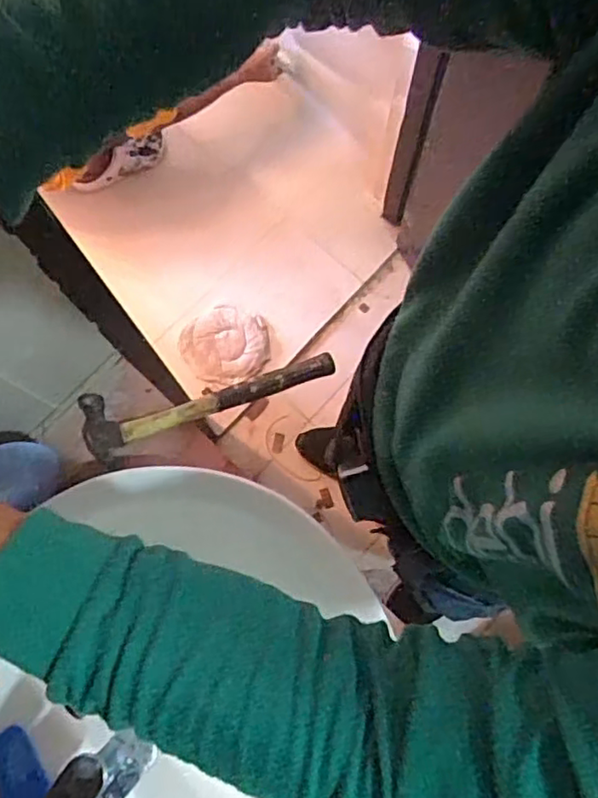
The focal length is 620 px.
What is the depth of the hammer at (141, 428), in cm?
72.1
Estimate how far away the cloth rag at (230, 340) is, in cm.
147.9
